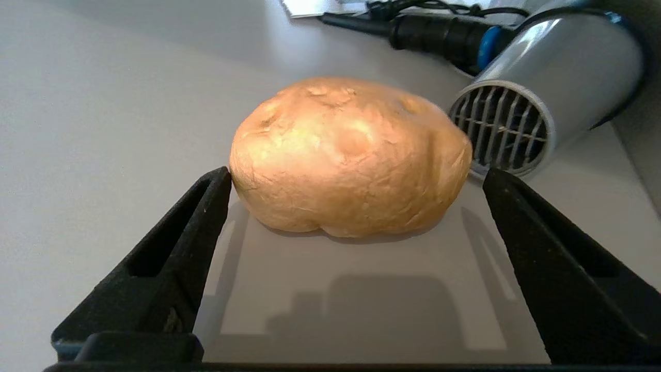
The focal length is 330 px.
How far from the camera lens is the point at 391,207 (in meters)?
0.127

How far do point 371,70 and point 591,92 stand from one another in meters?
0.175

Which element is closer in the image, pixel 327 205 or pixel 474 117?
pixel 327 205

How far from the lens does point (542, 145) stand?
17.3cm

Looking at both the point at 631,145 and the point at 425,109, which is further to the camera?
the point at 631,145

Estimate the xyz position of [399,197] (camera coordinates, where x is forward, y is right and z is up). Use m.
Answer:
(0.124, 0.025, -0.003)

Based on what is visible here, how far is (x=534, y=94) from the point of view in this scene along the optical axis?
15.8 cm

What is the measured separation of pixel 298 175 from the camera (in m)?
0.123

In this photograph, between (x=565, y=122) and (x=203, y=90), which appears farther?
(x=203, y=90)

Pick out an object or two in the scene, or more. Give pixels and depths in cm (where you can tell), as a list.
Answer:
- potato (351, 155)
- grey hair dryer (543, 113): 15.6 cm

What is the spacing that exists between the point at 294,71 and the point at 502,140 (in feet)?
0.607

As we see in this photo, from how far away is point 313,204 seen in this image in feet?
0.412

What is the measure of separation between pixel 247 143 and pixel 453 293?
0.111 m

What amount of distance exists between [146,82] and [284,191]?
0.652ft

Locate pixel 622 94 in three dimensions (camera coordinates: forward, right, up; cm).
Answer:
(20.0, 17.6, 5.6)

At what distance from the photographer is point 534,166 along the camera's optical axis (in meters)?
0.171

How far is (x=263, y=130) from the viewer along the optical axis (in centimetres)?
13.0

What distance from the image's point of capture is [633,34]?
19.8cm
